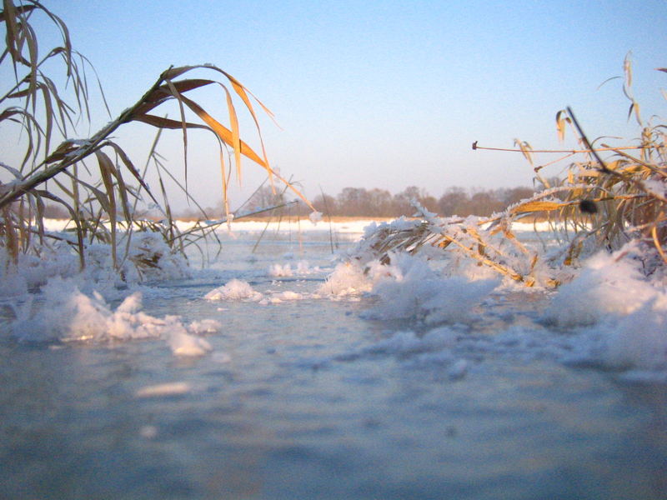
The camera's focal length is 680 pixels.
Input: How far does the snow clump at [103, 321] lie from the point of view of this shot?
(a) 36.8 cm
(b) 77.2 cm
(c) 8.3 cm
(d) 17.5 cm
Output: b
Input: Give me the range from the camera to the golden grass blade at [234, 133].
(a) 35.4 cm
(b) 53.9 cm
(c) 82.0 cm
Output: c
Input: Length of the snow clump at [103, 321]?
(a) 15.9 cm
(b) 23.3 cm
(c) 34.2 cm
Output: b
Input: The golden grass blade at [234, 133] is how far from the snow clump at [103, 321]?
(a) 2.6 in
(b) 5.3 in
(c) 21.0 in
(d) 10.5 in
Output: d
